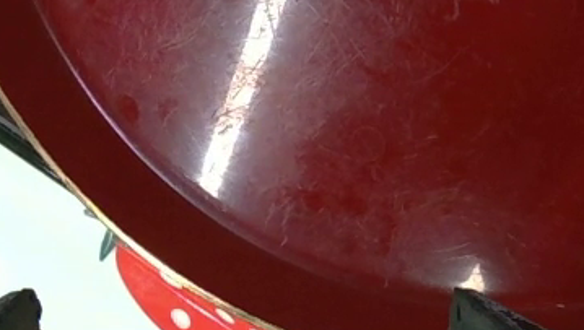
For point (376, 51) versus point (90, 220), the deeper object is point (90, 220).
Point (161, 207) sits 8.4 inches from the camera.
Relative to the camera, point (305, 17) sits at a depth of 7.7 inches.
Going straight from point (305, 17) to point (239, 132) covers 1.5 inches.
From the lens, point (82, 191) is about 8.1 inches away.
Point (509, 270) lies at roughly 7.6 inches from the camera.
